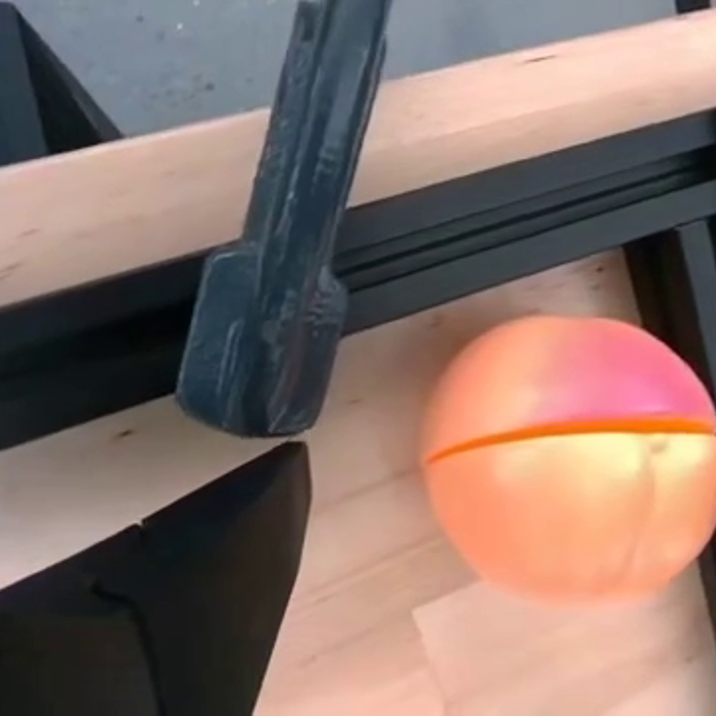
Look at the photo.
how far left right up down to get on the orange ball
0.7 cm to the right and 0.9 cm up, then it's aligned.
